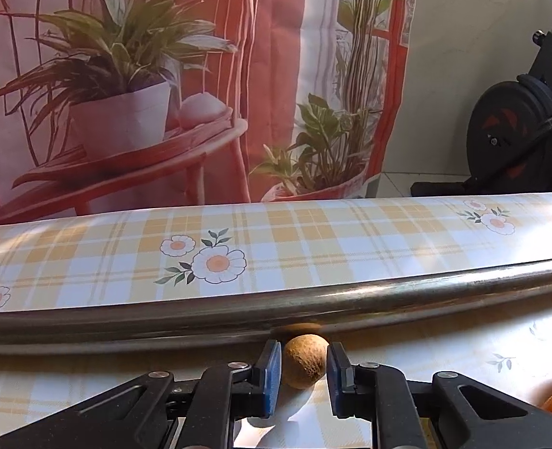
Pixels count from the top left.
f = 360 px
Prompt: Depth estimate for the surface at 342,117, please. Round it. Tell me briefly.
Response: That's 0.75 metres.

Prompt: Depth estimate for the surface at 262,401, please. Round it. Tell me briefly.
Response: That's 0.10 metres.

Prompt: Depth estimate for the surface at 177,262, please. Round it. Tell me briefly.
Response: That's 0.25 metres.

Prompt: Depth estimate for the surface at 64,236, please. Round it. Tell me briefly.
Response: That's 0.28 metres.

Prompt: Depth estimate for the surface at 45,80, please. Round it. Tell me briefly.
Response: That's 0.33 metres.

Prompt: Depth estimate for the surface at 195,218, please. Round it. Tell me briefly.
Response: That's 0.30 metres.

